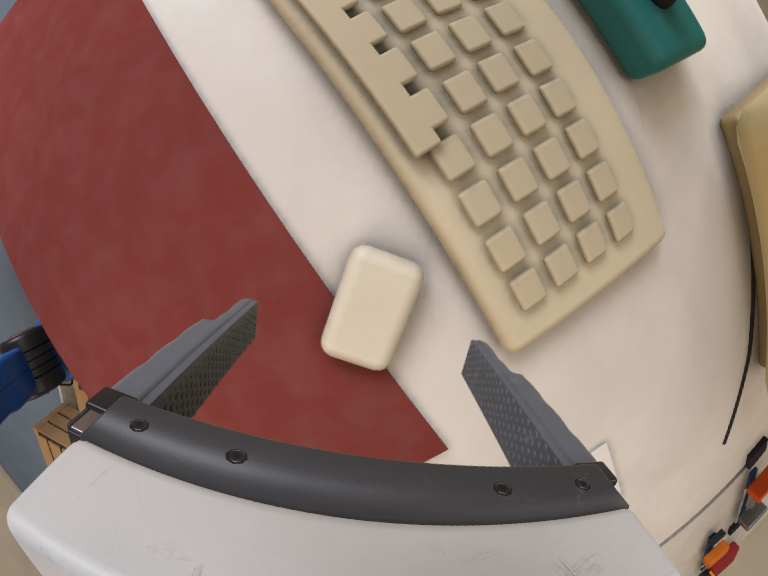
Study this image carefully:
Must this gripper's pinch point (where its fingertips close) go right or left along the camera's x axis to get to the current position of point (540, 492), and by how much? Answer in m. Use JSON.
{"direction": "right", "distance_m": 0.049}

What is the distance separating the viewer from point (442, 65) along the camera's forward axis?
9.98 inches

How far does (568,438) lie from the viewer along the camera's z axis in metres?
0.109

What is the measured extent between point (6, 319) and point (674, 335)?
2452 millimetres

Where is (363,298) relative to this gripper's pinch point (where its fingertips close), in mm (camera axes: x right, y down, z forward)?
(-5, -22, 98)

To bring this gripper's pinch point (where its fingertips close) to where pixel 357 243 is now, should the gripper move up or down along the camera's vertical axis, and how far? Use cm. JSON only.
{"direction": "up", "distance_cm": 7.2}

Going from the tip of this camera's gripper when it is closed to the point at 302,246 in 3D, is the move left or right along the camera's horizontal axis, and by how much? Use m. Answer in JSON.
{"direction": "left", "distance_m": 0.063}

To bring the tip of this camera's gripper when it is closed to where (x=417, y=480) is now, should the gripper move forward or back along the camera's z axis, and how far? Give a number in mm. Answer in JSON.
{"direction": "back", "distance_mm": 138}

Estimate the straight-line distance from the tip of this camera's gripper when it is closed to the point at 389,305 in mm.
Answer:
103

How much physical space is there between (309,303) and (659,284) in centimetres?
41.4

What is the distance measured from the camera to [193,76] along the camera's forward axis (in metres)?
0.273

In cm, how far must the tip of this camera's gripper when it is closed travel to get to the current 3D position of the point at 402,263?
11.4

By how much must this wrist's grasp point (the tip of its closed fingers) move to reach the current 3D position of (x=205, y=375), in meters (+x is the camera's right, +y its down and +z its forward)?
(-0.059, 0.004, -0.080)

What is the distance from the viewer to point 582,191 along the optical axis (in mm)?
281

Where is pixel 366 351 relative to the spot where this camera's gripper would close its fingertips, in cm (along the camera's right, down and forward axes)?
(-0.3, 2.7, 11.0)

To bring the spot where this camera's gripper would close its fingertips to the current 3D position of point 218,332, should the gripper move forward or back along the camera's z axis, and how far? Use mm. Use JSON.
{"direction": "back", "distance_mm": 63}

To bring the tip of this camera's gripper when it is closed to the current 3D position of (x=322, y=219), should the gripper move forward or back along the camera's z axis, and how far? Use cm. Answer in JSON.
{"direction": "forward", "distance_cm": 10.8}

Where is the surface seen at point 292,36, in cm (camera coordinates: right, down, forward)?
(-8.8, -24.2, 27.0)

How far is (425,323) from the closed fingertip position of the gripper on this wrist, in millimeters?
145

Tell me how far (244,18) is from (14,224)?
414mm
